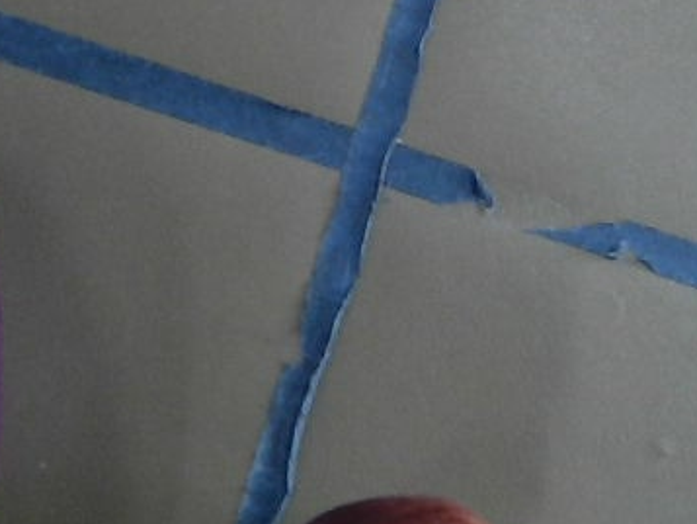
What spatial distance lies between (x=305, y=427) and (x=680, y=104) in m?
0.113

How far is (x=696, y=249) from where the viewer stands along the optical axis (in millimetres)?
207

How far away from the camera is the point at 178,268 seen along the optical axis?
190 mm

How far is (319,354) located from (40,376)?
2.24 inches

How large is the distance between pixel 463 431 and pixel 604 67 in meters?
0.088

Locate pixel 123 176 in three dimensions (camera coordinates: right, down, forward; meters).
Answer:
(-0.047, -0.018, 0.189)

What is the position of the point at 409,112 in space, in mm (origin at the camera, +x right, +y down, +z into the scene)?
(13, -33, 198)

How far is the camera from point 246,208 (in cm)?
19.2

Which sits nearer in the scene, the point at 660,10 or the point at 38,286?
the point at 38,286

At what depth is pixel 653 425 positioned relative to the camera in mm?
204

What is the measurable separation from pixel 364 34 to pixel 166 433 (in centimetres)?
9.5

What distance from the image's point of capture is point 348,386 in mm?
194

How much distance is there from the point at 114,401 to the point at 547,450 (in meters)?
0.093

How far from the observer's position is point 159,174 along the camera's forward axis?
0.190m

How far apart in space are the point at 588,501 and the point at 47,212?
0.131 m

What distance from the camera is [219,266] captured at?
0.627 ft

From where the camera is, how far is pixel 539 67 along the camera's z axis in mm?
203

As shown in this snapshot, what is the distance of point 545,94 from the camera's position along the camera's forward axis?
0.203 meters

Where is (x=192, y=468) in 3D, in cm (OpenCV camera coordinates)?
(-3.2, 4.2, 18.9)
